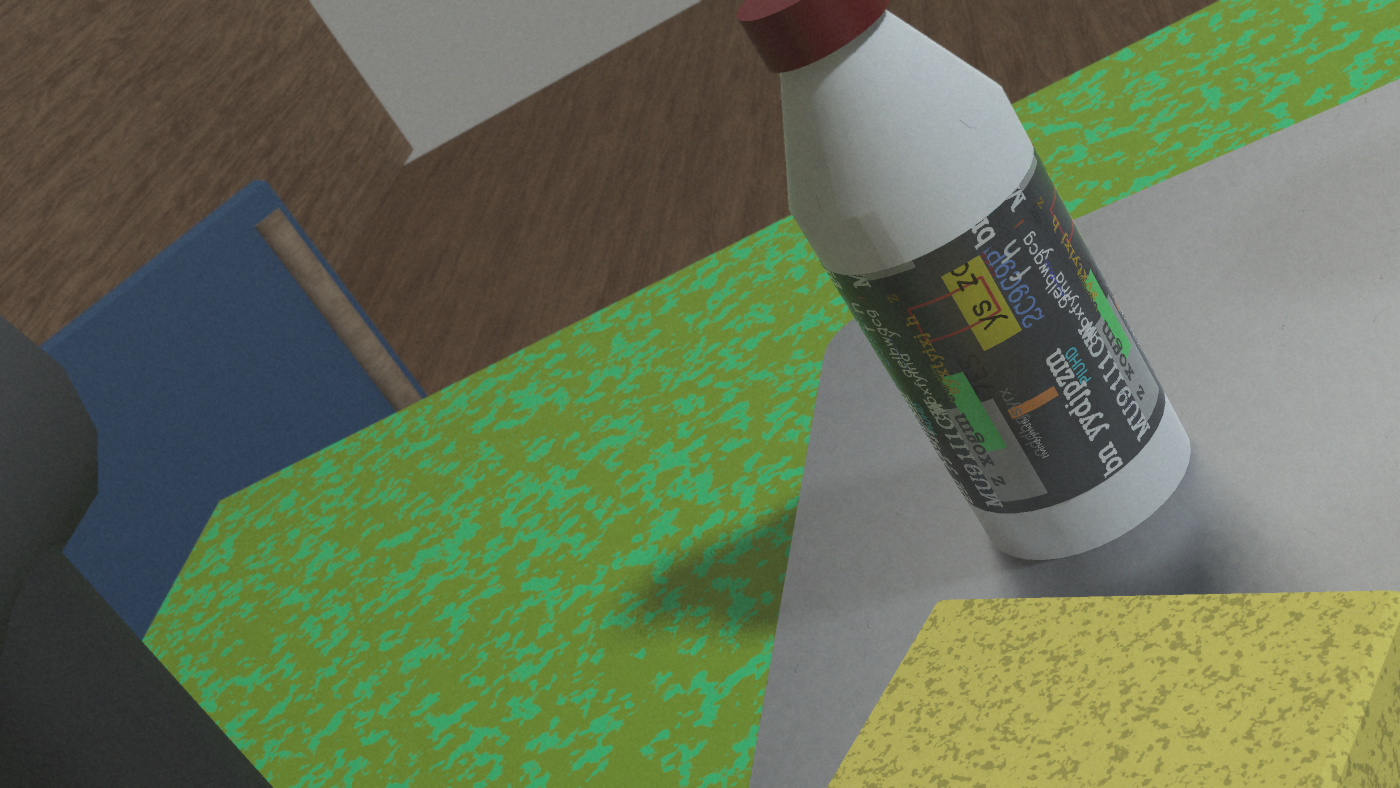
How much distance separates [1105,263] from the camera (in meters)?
0.522

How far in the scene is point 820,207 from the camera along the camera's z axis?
38.7 cm

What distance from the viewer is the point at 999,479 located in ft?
1.353

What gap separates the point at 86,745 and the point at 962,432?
0.198m

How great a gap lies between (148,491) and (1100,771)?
1395mm

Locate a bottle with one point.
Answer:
[968,277]

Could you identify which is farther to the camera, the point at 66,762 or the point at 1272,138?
the point at 1272,138

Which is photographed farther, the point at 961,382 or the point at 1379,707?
the point at 961,382

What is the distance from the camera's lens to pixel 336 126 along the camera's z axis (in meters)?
4.948

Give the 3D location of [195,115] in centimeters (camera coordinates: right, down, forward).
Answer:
(-122.0, -67.3, 436.1)

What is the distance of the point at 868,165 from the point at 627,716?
0.169 meters

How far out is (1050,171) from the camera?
596 millimetres

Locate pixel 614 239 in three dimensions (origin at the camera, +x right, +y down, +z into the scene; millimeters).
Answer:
(-175, -316, 3688)

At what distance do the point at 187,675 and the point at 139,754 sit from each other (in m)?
0.337

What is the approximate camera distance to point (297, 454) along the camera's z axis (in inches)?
65.24

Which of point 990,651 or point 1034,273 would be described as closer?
point 990,651

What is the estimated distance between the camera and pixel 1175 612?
1.092ft

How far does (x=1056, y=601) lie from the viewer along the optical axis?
35.5 cm
